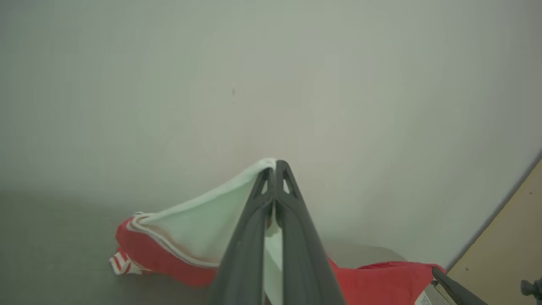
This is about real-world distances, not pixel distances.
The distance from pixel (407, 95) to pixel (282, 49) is 41 cm.
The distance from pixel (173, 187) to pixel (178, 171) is 4 cm.
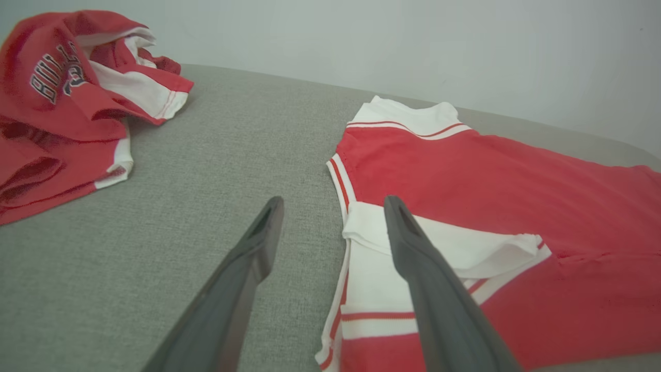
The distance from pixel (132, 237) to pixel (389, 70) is 59 cm.
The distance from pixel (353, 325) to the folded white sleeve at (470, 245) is 11 cm.
